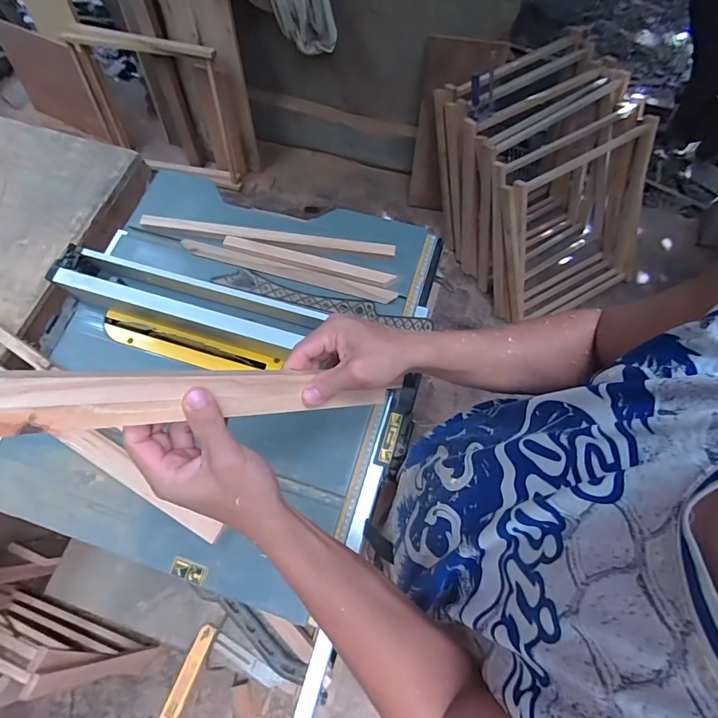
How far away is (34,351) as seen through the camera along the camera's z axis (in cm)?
71.8

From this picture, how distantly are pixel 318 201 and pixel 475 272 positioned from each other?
2.647 feet

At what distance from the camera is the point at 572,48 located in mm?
1539

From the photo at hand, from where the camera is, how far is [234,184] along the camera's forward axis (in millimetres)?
2043

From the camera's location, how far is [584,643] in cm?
22.6

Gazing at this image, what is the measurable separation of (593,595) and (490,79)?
5.508ft

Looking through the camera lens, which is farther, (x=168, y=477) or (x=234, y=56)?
(x=234, y=56)

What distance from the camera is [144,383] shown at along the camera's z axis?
29.2 centimetres

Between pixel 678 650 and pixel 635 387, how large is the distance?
5.71 inches

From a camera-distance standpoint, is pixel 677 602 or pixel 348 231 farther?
pixel 348 231

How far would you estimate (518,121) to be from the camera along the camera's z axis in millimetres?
1410

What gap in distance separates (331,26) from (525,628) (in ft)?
5.954

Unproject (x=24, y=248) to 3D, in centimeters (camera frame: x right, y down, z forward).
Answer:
(-67.1, -22.2, 84.5)

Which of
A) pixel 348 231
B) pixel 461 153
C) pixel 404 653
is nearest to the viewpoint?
pixel 404 653

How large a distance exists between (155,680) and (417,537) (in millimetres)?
1431

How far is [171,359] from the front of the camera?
71.7 cm

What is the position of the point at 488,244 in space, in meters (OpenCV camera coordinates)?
(0.542, -0.482, 1.766)

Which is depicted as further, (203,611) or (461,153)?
(461,153)

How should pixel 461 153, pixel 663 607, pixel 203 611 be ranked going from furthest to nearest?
pixel 461 153, pixel 203 611, pixel 663 607

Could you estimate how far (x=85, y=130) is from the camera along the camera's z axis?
88.63 inches

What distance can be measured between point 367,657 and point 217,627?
702 mm

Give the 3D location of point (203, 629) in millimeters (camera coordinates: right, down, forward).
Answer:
(-321, 556, 865)

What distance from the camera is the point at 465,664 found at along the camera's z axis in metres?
0.345
